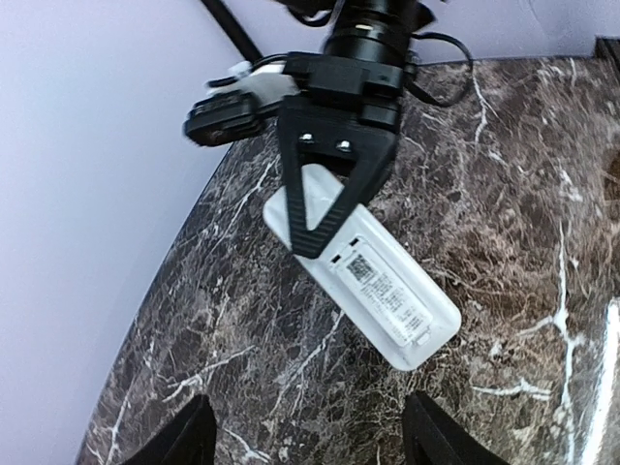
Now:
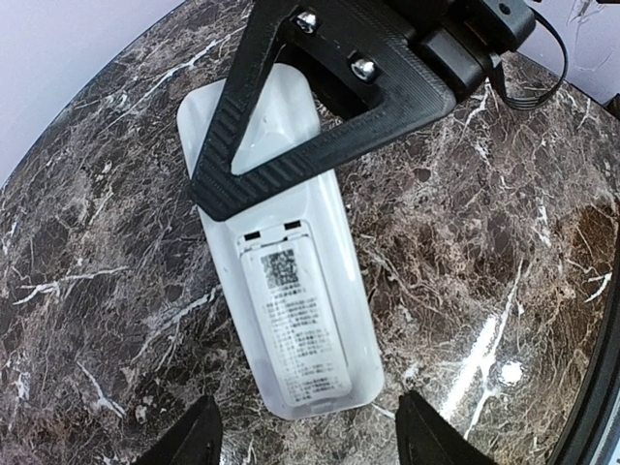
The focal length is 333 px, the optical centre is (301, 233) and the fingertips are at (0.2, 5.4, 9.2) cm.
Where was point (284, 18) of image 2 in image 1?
[294, 141]
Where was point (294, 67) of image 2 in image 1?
[313, 163]
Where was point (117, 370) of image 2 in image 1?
[259, 425]
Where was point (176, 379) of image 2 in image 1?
[308, 416]
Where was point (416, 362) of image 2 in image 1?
[497, 340]
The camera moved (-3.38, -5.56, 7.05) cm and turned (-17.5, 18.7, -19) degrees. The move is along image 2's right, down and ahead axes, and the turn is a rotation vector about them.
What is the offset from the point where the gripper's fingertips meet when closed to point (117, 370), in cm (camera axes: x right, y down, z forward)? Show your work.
Same point in image 1: (259, 425)
Lens distortion: large, but it has little effect on this depth
Without the rotation = (259, 425) rotated by (17.5, -18.7, 19) degrees = (106, 281)
Shift in y = 281 - 370 = -89 px
Pixels from centre = 281 - 233 = 48 px
Depth = (focal length × move down - pixels from centre × move ahead) / shift = (333 × (-5.56) - 48 × 7.05) / (-89) = (-1851.48 - 338.4) / (-89) = -2189.88 / (-89) = 24.6 cm
Right of the camera ≈ -16.3 cm
Down from the camera ≈ 12.1 cm
Offset = (right, down, depth) - fingertips = (-16.3, 12.1, 24.6) - (0.2, 5.4, 9.2) = (-16.5, 6.7, 15.4) cm
Between the fingers? no
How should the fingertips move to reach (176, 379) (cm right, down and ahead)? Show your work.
Same point in image 1: (308, 416)
Lens distortion: large, but it has little effect on this depth
Without the rotation = (308, 416) rotated by (17.5, -18.7, 19) degrees = (160, 284)
Shift in y = 284 - 379 = -95 px
Pixels from centre = 284 - 233 = 51 px
Depth = (focal length × move down - pixels from centre × move ahead) / shift = (333 × (-5.56) - 51 × 7.05) / (-95) = (-1851.48 - 359.55) / (-95) = -2211.03 / (-95) = 23.3 cm
Right of the camera ≈ -9.9 cm
Down from the camera ≈ 11.5 cm
Offset = (right, down, depth) - fingertips = (-9.9, 11.5, 23.3) - (0.2, 5.4, 9.2) = (-10.1, 6.1, 14.1) cm
Between the fingers? no
